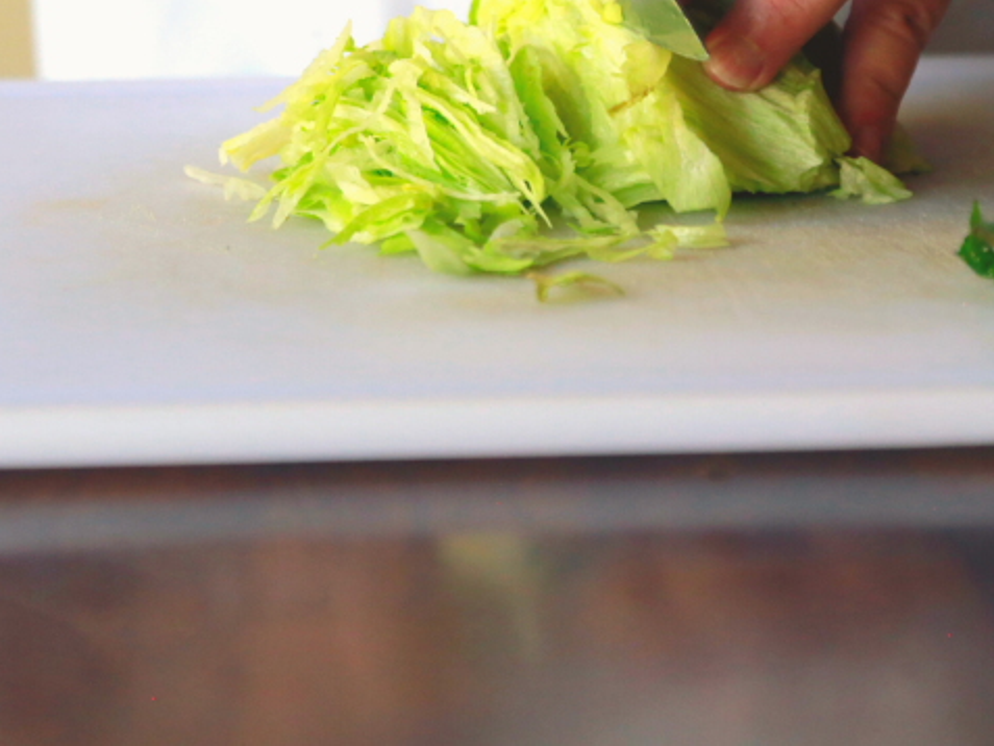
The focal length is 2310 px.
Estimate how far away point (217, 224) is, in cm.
80.8
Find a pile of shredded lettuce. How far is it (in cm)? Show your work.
Pixel: (530, 101)
Opposite edges: (311, 69), (911, 163)
Span in pixels = √((911 − 311)² + (163 − 69)²) = 607 px
Actual span ≈ 21.6 cm
Depth = focal length × actual span / span in pixels = 2310 × 21.6 / 607 = 82.2 cm
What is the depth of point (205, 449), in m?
0.660
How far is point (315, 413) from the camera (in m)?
0.662
